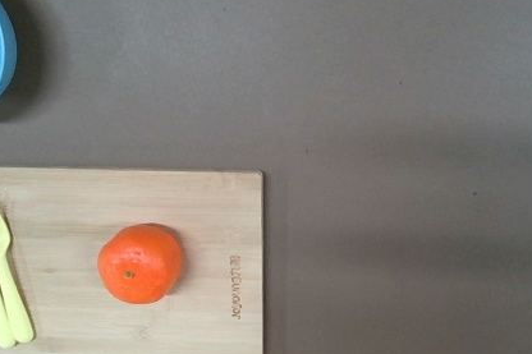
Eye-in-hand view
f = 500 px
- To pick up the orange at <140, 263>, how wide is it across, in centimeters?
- 8.3 cm
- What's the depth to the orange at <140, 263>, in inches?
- It's roughly 17.6 in from the lens.
